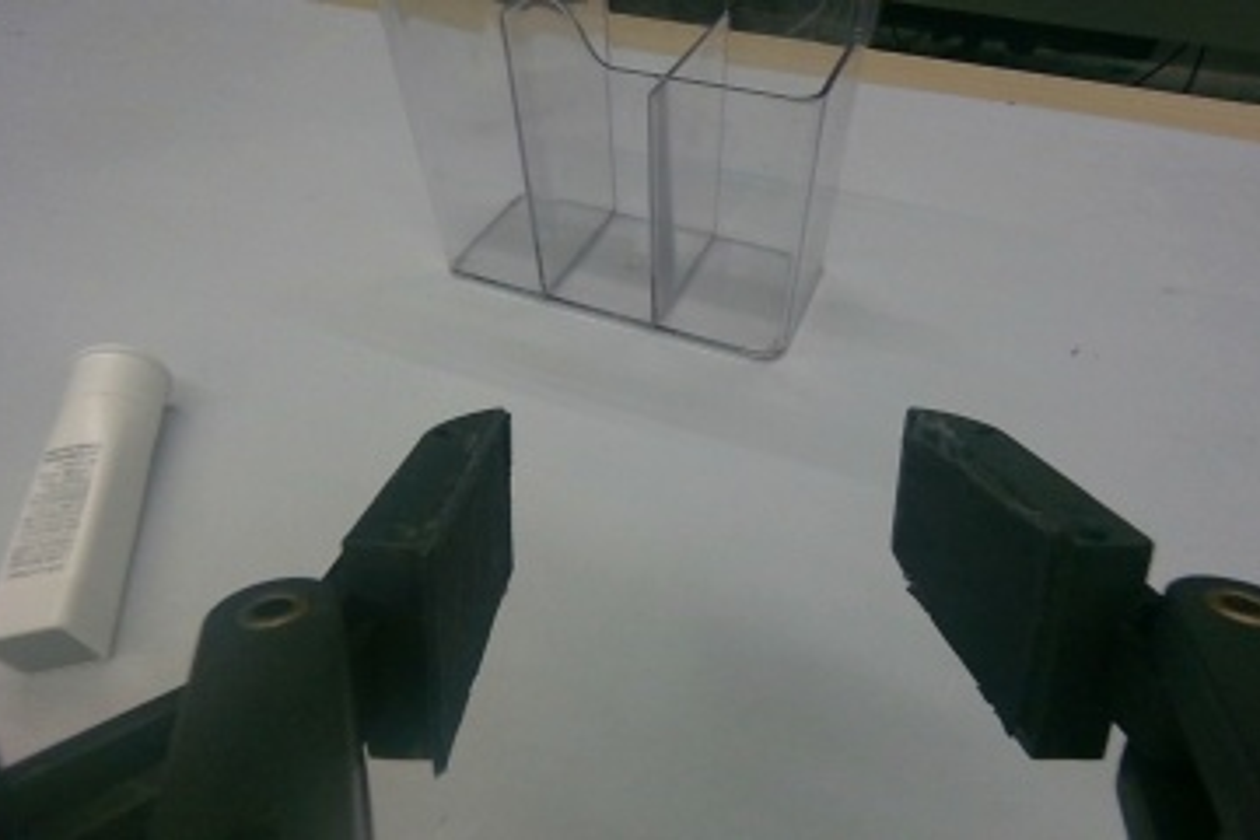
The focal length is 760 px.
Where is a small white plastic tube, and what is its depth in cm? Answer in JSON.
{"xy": [47, 628], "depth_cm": 16.9}
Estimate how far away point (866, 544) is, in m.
0.195
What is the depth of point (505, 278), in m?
0.265
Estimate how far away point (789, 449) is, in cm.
21.7
